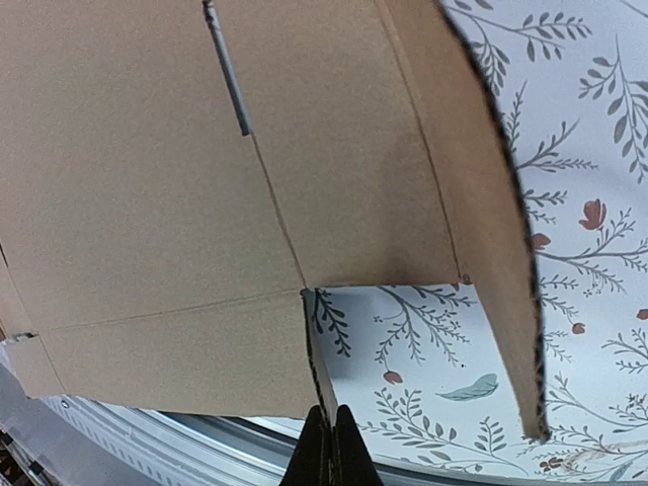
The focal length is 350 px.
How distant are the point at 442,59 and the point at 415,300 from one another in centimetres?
8.8

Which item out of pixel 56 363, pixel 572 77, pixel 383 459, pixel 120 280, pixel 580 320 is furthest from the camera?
pixel 56 363

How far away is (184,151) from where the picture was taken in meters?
0.123

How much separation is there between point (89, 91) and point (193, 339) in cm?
12.8

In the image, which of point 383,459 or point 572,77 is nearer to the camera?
point 383,459

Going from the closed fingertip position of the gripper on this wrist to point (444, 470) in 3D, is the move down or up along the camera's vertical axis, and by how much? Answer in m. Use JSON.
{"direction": "down", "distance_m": 0.077}

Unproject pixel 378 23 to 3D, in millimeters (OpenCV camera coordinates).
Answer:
(17, -71, 97)

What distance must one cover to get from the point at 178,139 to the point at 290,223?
0.055m

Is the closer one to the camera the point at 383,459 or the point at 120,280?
the point at 383,459

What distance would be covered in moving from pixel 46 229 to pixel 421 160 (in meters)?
0.198

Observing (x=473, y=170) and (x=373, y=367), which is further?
(x=373, y=367)

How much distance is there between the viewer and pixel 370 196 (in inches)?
4.56

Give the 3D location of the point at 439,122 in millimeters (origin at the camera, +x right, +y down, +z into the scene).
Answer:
(37, -39, 104)

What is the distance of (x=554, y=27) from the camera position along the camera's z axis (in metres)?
0.085

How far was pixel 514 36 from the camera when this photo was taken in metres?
0.090

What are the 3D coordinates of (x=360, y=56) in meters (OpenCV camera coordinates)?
(0.011, -0.060, 0.101)

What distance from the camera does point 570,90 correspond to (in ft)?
0.297

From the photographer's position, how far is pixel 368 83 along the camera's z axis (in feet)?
0.340

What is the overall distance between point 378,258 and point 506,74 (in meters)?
0.080

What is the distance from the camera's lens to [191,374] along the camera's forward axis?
16.3 cm

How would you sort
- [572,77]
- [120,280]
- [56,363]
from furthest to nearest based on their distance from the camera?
[56,363]
[120,280]
[572,77]

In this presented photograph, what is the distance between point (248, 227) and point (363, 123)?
0.057 metres

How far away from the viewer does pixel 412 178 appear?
0.365 feet

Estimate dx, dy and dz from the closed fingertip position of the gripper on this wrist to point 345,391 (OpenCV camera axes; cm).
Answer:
(0.8, 1.8, 5.9)

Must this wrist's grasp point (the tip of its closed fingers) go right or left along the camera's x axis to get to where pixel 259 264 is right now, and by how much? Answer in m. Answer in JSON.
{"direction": "left", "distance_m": 0.027}

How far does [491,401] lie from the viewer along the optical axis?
0.448ft

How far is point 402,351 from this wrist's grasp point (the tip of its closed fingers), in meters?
0.055
